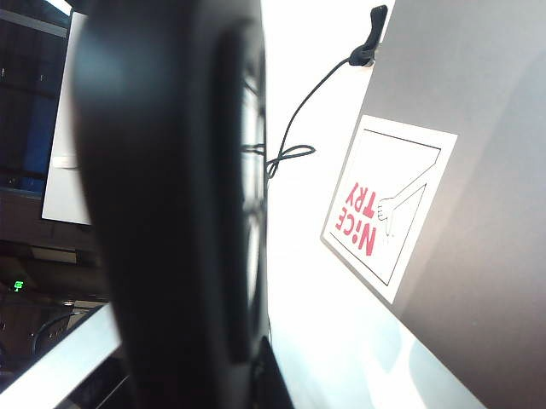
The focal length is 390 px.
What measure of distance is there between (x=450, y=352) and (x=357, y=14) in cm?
29.6

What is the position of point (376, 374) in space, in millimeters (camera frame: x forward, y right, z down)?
(230, 58, 101)

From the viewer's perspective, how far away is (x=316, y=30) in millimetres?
434

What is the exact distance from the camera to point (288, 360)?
0.342m

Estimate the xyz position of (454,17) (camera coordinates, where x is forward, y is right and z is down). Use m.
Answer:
(0.199, 0.090, -0.095)

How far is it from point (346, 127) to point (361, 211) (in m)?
0.104

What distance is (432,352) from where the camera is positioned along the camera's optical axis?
17.3 cm

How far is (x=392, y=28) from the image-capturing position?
25.3cm

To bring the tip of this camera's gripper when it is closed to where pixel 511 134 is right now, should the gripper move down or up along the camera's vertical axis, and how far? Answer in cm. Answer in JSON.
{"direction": "up", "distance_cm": 6.5}

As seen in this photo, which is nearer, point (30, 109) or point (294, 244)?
point (294, 244)

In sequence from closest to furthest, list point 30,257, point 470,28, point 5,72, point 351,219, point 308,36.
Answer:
1. point 470,28
2. point 351,219
3. point 308,36
4. point 5,72
5. point 30,257

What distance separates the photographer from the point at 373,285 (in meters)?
0.221

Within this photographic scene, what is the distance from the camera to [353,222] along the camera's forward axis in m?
0.251

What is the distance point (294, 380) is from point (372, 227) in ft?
0.552

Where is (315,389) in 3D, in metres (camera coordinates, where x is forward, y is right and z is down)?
(0.291, 0.028, 0.140)

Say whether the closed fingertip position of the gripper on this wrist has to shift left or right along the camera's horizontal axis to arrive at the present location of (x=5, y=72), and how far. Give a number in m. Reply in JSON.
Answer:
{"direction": "left", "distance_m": 2.455}

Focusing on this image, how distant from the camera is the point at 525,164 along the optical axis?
148mm

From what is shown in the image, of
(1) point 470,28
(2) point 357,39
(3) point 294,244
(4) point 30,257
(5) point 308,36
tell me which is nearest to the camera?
(1) point 470,28

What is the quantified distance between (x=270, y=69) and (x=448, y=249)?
474 millimetres

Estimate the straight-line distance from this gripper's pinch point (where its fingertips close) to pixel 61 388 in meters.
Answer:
0.104

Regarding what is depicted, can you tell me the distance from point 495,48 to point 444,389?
157mm

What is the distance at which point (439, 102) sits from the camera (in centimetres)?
19.8

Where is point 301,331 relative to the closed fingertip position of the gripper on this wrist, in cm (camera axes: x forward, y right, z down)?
(23.4, 2.9, 7.2)

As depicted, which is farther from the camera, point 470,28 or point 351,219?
point 351,219

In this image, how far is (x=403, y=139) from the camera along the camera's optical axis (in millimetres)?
220

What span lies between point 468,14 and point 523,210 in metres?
0.106

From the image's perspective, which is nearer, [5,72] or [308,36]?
[308,36]
